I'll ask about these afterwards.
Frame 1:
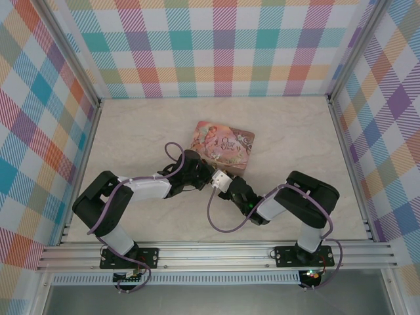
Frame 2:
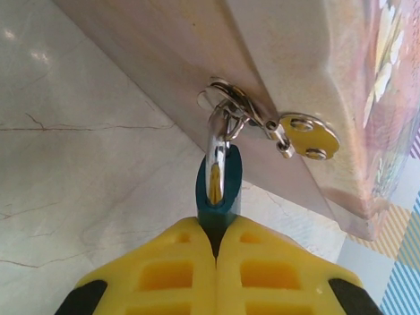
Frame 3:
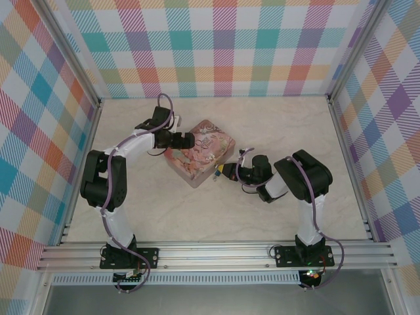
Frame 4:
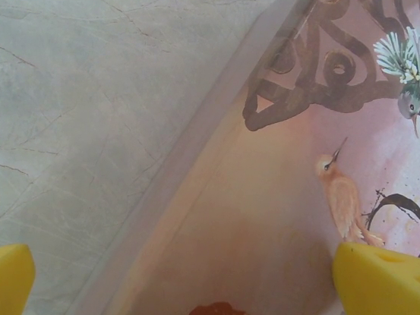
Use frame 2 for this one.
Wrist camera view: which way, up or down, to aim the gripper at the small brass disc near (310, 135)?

up

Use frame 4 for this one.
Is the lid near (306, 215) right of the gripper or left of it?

right

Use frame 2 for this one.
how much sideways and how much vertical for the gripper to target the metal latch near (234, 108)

right by 4 millimetres; up by 36 millimetres

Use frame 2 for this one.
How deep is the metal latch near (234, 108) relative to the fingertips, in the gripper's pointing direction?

6 millimetres

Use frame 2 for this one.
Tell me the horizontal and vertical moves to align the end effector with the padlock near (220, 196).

right by 1 millimetre; up by 17 millimetres

